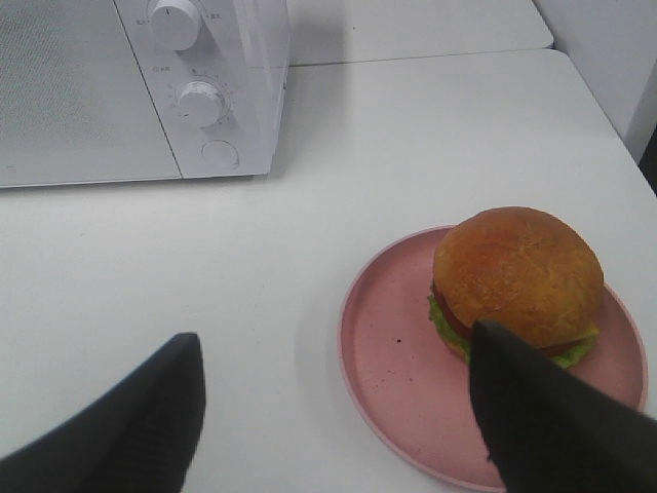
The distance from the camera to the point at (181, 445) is 0.102 meters.
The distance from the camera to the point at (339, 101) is 0.625 meters.
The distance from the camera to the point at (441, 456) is 0.336 meters.
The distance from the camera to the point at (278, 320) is 0.420 meters.
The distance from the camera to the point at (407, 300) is 0.420 meters.
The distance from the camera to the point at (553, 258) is 0.315 meters.
